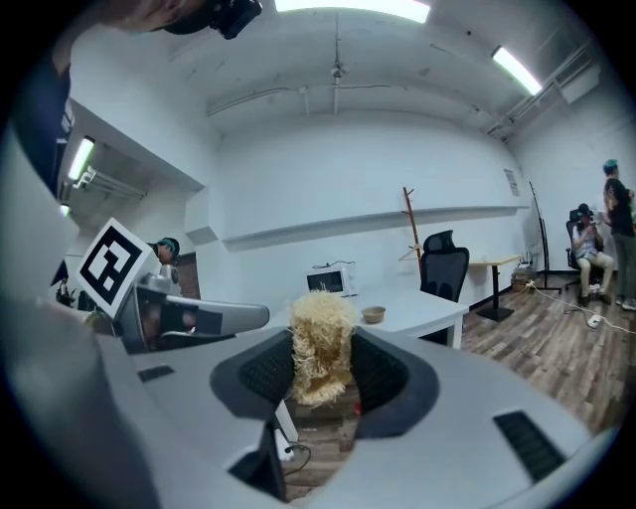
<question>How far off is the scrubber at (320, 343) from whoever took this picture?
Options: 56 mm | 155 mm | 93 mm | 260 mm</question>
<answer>93 mm</answer>
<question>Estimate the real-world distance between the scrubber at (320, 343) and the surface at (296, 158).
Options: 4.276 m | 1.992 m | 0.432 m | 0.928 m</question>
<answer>1.992 m</answer>
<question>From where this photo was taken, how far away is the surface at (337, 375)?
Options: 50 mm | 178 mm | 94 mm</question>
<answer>94 mm</answer>
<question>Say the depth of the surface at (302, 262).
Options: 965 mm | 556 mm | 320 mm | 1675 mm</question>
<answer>1675 mm</answer>
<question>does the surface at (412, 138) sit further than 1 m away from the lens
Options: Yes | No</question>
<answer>Yes</answer>
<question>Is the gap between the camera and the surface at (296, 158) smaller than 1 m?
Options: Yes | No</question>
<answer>No</answer>
